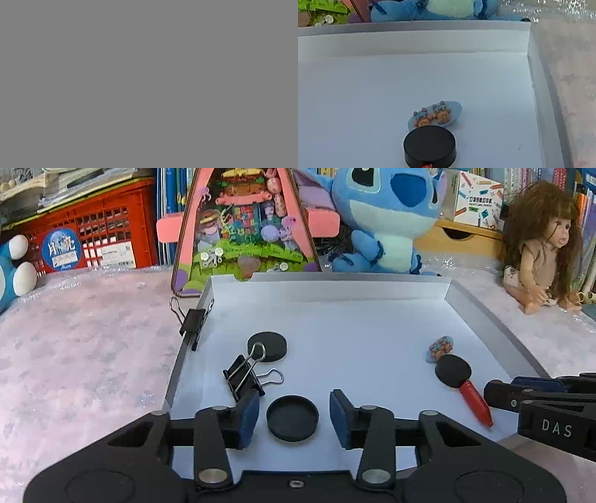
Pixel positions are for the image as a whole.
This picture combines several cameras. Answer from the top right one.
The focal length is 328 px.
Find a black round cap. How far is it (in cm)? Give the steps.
Position in the image: (430, 148)
Edges: (403, 148), (456, 148)
Size in the image = 456 - 403 = 53 px
True size: about 3.3 cm
Distance = focal length * true size / size in the image = 328 * 3.3 / 53 = 20.4 cm
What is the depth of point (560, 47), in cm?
32.5
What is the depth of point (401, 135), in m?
0.226
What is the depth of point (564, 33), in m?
0.350
